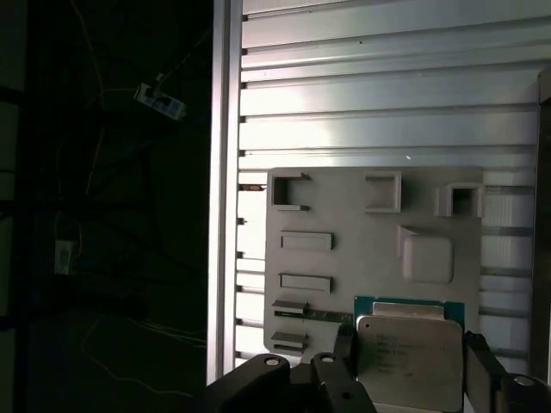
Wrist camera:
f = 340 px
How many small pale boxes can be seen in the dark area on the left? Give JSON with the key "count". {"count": 2}
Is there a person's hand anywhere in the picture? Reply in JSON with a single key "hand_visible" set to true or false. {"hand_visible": false}
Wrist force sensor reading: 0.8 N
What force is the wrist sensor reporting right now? 0.8 N
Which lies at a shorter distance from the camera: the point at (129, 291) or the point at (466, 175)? The point at (466, 175)
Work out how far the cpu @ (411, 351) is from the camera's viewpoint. 6.0 in
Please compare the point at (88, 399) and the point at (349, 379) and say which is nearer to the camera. The point at (349, 379)
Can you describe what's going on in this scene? A black gripper at the bottom of the view has a square metal-topped computer chip between its jaws. Beyond it, a flat grey board with several raised holders rests on a ridged silver metal surface. The left side is very dark, with a few thin cables and small pale boxes showing.
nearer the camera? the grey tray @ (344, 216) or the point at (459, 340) The point at (459, 340)
